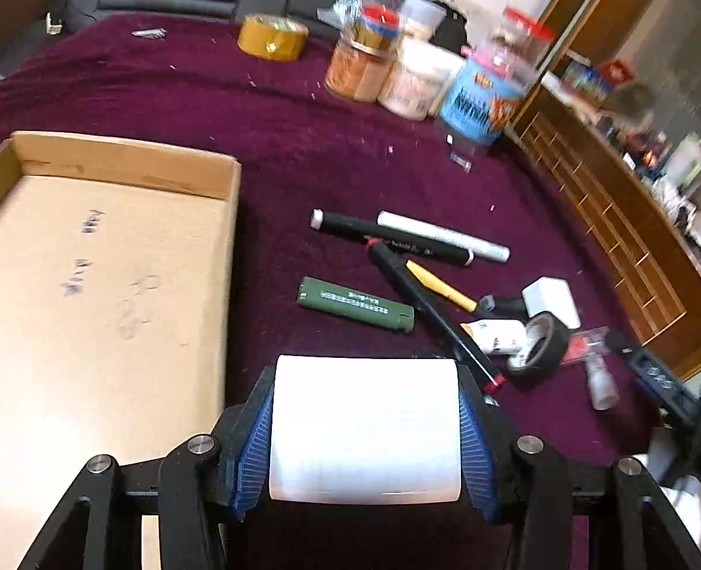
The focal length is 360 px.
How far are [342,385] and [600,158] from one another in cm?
119.7

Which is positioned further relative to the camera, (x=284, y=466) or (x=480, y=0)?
(x=480, y=0)

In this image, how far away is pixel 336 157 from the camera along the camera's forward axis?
0.349 meters

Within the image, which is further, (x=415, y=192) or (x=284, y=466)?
(x=415, y=192)

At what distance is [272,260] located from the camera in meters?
0.242

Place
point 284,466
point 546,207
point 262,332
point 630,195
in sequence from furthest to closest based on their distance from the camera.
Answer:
point 630,195 → point 546,207 → point 262,332 → point 284,466

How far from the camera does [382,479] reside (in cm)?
8.4

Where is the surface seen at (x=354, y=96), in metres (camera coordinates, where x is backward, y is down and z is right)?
(-0.438, -0.253, 0.005)

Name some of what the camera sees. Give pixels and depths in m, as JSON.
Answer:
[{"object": "white block", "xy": [365, 429], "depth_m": 0.090}]

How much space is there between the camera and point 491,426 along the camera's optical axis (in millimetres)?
81

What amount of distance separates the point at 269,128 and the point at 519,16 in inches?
14.02

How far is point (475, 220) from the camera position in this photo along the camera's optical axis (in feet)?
1.242

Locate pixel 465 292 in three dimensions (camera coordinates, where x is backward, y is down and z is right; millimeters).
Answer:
(-298, 7, 98)

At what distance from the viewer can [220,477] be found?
6.7cm

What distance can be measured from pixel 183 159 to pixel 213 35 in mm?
416

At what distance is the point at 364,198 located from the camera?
1.066 ft

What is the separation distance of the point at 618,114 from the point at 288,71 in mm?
1277

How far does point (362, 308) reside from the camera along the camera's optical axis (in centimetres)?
23.1
